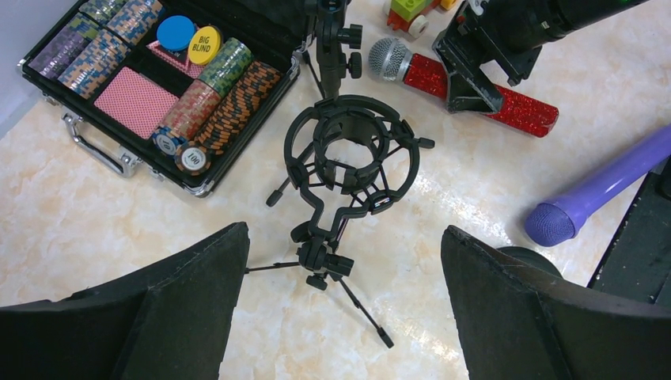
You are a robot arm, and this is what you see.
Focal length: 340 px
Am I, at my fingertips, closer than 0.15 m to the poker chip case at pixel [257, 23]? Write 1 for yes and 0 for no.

0

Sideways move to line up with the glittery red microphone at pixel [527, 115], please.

0.218 m to the right

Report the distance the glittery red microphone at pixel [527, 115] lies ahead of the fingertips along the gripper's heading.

0.244 m

